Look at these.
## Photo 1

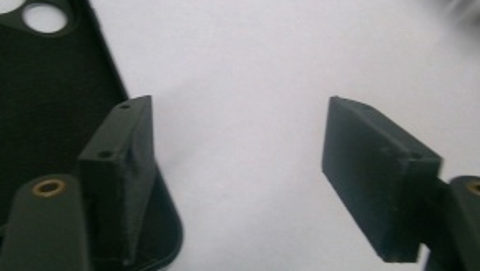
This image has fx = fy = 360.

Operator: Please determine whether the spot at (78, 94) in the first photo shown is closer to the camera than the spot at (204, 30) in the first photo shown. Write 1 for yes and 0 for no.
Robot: 1
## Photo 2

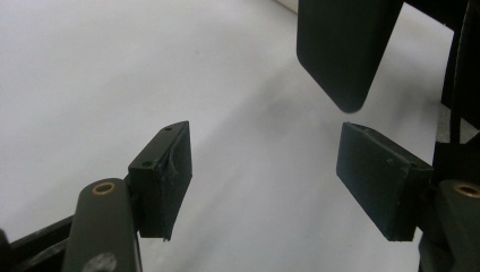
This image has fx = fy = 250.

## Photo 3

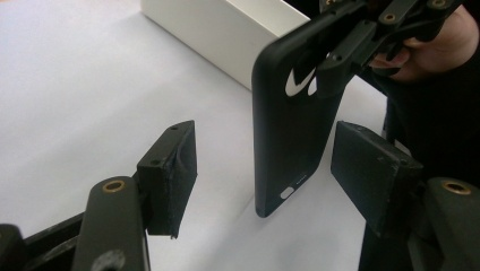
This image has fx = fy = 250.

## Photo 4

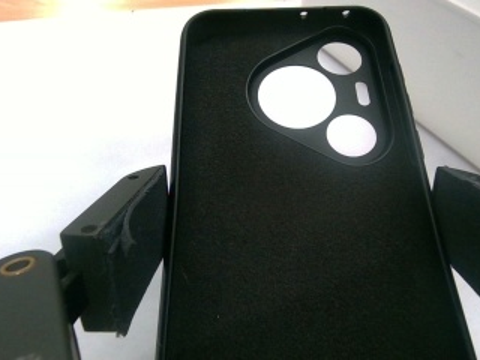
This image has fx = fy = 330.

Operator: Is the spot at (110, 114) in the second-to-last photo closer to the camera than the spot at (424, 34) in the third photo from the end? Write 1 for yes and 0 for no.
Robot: 1
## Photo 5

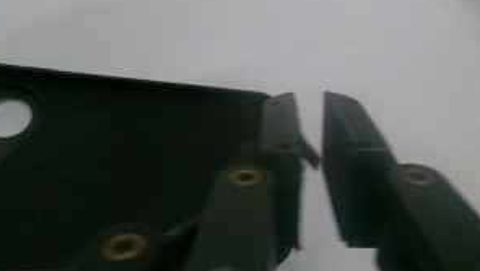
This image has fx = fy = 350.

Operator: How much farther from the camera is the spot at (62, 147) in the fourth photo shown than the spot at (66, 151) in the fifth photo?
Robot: 6.4 cm.
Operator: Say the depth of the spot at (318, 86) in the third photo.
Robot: 13.1 cm.
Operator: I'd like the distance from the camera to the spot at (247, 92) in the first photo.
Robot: 18.9 cm.
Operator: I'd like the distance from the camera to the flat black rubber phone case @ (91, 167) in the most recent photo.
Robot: 14.9 cm.
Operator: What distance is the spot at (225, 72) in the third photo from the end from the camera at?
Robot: 35.2 cm.
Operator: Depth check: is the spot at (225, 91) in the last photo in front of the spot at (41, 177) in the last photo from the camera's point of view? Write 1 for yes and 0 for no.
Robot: 0
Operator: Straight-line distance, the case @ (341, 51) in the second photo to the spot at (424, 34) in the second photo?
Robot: 35.0 cm.
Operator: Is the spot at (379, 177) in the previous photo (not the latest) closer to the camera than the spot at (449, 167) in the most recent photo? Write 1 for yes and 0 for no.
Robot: 1
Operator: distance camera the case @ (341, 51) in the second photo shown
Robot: 15.5 cm.
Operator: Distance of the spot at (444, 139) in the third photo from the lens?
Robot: 25.1 cm.
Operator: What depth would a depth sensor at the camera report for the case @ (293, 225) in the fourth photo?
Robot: 9.0 cm.
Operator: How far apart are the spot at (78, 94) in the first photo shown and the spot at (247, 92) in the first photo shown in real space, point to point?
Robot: 8.5 cm.
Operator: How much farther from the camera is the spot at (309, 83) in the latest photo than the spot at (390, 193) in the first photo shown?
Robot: 11.2 cm.
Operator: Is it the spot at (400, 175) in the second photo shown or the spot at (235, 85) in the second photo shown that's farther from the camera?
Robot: The spot at (235, 85) in the second photo shown.
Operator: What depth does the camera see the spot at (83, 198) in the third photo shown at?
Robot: 20.1 cm.
